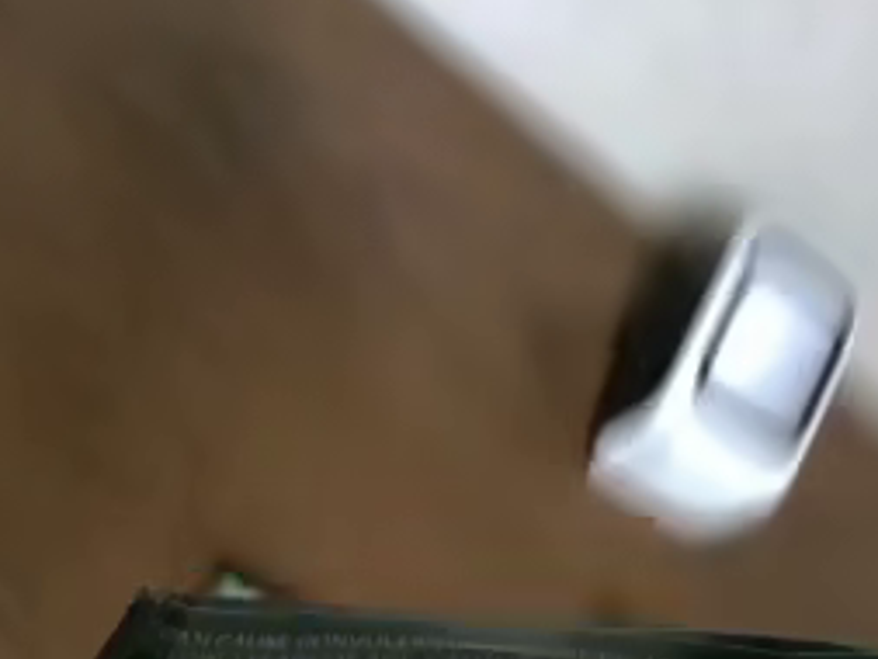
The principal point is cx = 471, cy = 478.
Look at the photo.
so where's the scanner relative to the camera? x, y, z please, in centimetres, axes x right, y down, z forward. [11.4, -4.7, 51.7]
